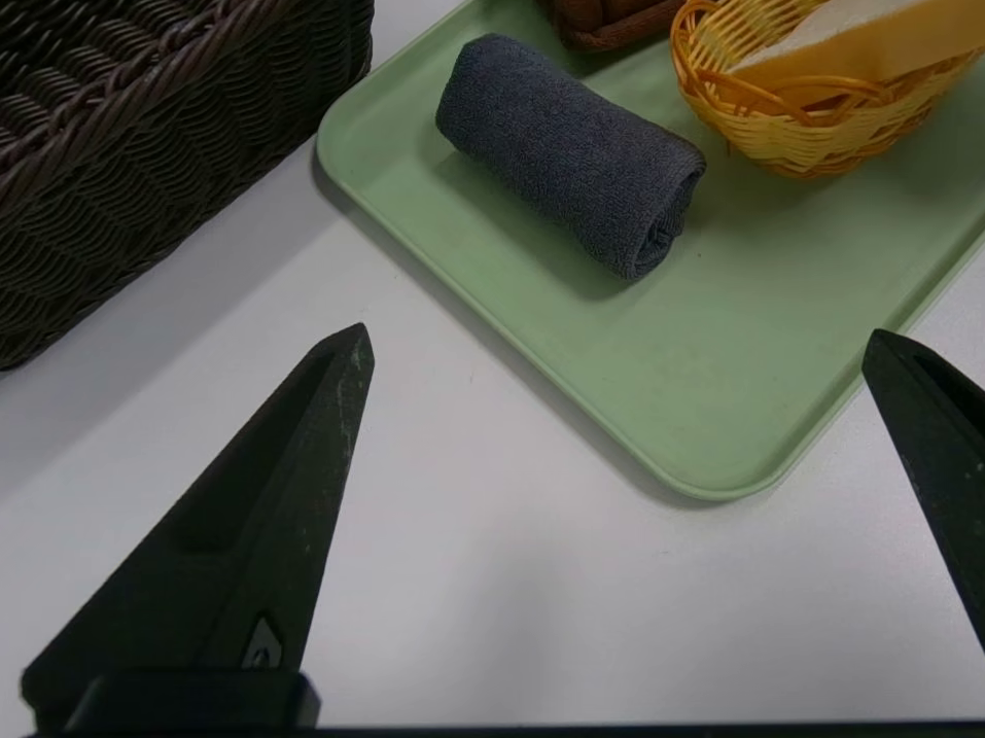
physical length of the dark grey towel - 11.7 cm
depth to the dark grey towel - 25.6 cm
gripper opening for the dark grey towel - 5.2 cm
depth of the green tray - 27.6 cm
